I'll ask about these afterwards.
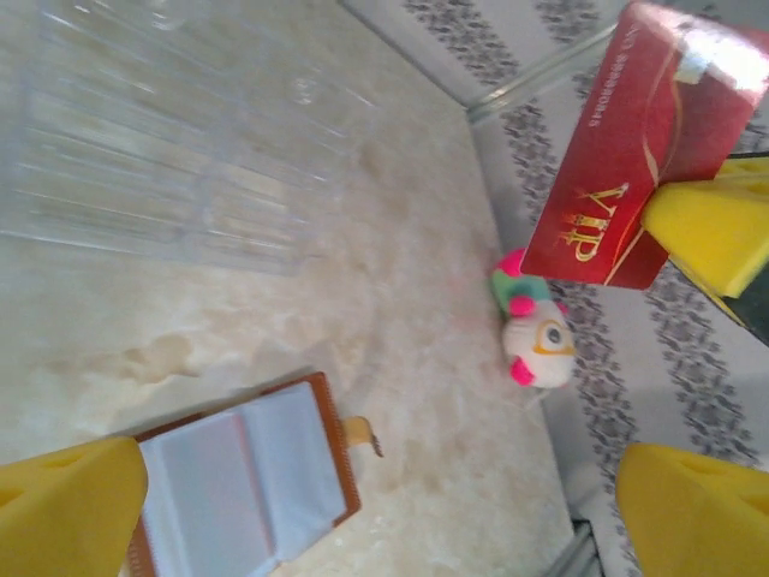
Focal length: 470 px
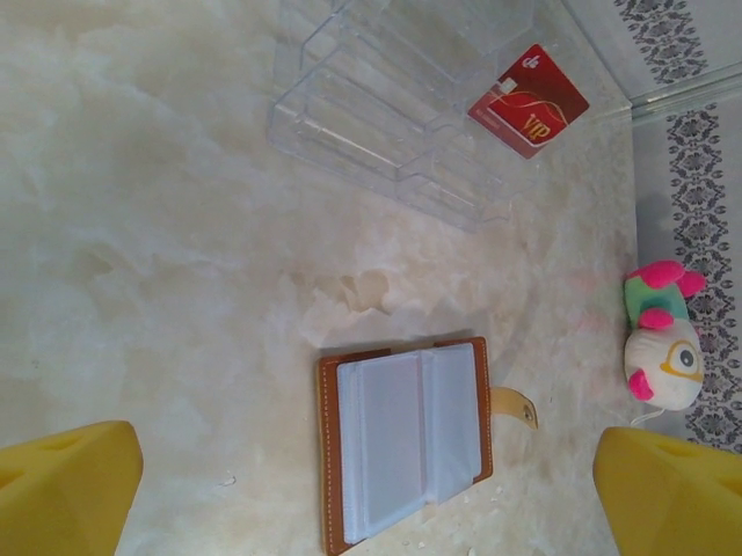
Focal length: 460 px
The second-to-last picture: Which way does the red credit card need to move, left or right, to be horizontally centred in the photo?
Left

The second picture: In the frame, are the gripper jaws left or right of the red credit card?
Left

